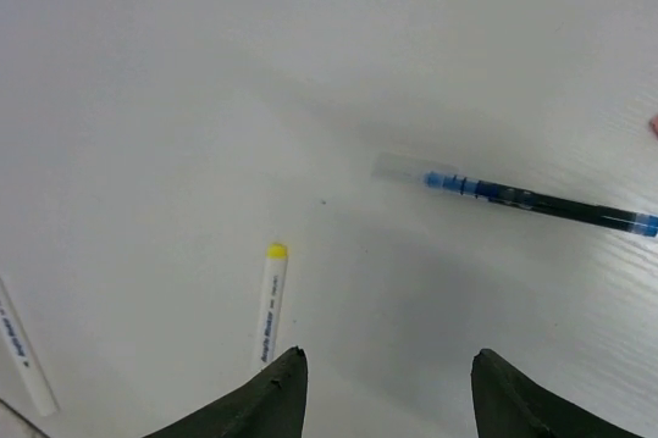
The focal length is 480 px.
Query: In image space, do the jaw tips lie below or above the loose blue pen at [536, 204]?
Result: Below.
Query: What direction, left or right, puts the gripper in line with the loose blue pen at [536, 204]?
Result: Right.
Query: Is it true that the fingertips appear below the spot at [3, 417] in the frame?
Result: Nope.
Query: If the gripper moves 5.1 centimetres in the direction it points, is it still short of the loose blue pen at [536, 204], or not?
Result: Yep.
